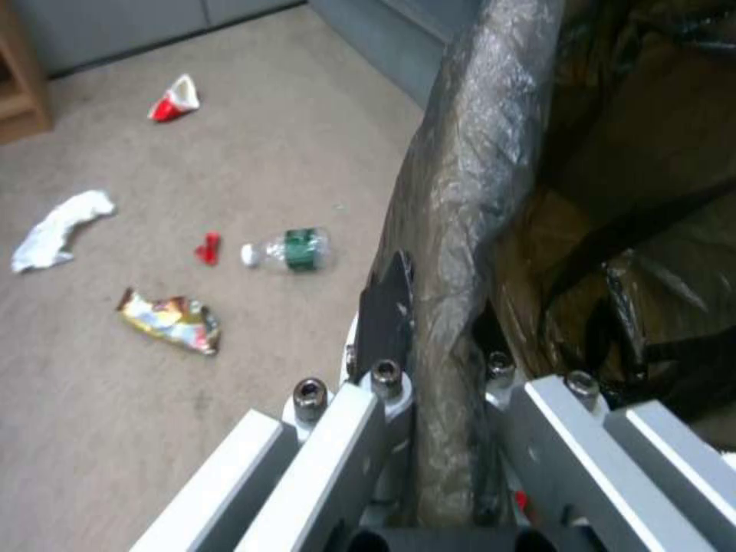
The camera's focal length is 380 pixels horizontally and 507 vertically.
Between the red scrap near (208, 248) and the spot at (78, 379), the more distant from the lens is the red scrap near (208, 248).
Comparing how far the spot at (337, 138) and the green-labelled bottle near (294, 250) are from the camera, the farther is the spot at (337, 138).
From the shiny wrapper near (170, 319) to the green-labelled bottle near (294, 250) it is 23.1 centimetres.
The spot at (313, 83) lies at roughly 114.4 centimetres from the camera.
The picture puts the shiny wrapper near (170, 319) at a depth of 65.4 centimetres.
